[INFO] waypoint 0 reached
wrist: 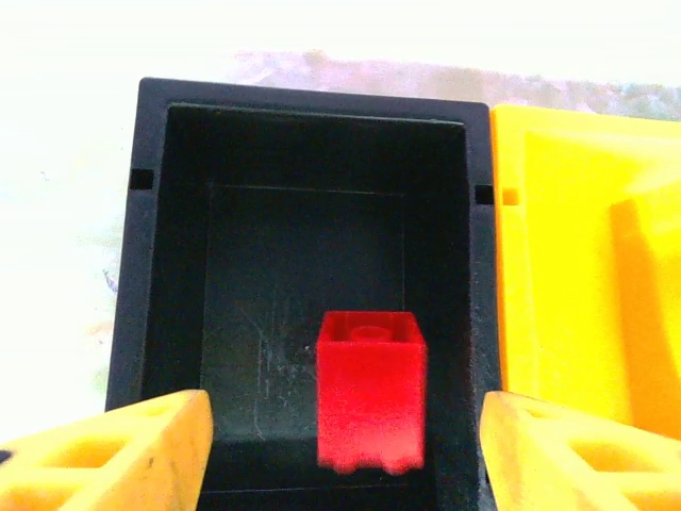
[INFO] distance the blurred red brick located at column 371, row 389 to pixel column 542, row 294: 13.7 cm
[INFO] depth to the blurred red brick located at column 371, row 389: 12.6 cm
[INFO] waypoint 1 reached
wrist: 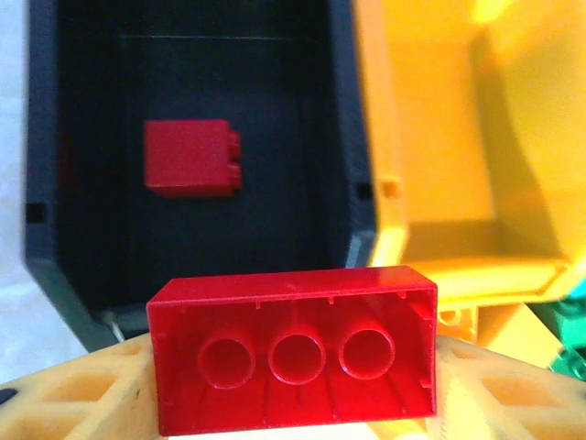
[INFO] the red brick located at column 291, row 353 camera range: 8.4 cm
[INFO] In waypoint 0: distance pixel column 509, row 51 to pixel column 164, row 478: 27.1 cm
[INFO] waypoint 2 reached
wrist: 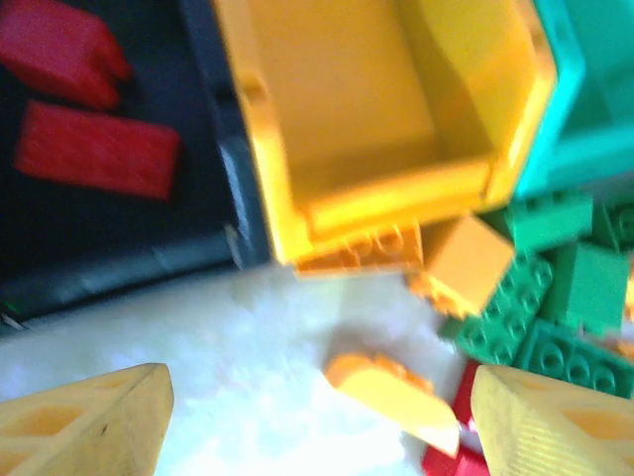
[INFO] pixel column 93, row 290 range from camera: 15.4 cm
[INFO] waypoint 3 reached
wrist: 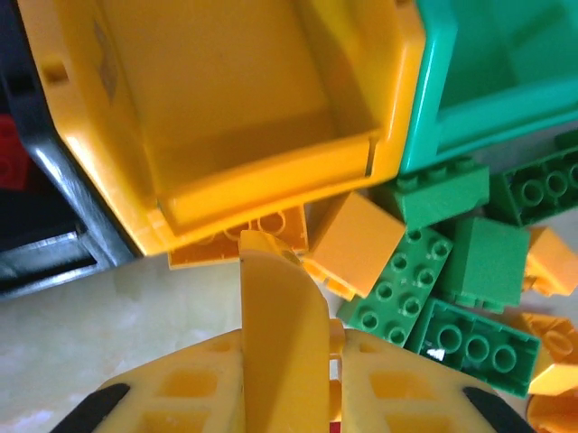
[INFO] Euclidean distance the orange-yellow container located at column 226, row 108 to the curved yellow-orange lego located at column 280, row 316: 13.9 cm
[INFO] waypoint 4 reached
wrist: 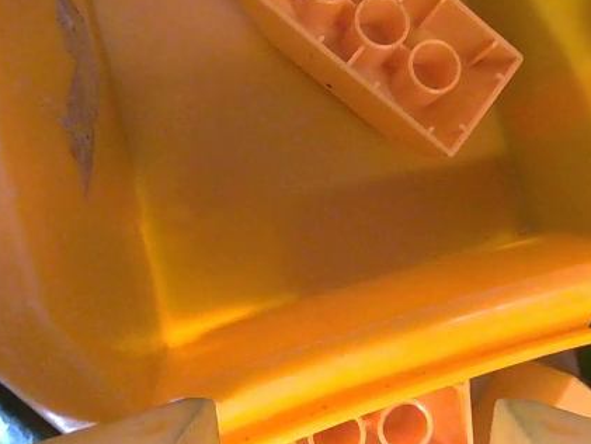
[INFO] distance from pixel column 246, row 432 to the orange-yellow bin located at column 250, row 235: 5.1 cm
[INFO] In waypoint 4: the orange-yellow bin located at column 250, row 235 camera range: 14.2 cm
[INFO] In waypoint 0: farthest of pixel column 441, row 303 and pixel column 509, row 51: pixel column 509, row 51
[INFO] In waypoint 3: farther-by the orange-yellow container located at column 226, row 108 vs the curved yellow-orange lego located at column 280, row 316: 11.1 cm
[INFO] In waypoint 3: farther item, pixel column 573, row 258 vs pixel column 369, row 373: pixel column 573, row 258
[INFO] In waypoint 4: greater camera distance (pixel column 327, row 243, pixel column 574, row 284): pixel column 327, row 243
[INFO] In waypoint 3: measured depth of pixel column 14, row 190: 16.5 cm
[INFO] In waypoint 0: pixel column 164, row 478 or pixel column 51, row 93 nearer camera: pixel column 164, row 478
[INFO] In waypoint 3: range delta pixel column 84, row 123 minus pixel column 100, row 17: -6.9 cm
